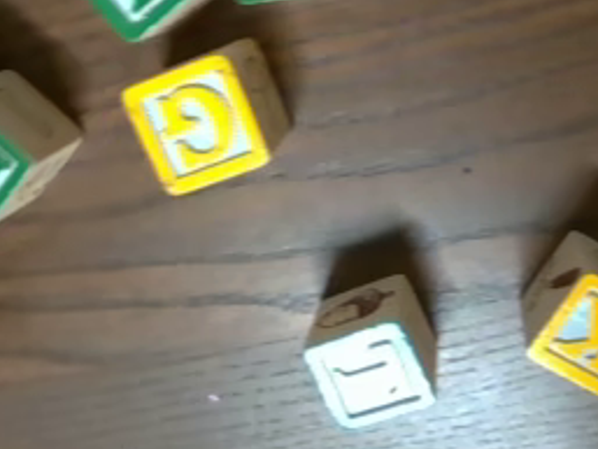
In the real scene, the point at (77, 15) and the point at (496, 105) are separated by 12 centimeters, point to point.
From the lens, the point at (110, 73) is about 23 centimeters away.
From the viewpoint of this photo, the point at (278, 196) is 23 centimeters away.
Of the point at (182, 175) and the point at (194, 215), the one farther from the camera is the point at (194, 215).
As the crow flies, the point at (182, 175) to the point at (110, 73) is 5 centimeters.
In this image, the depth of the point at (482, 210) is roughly 22 centimeters.
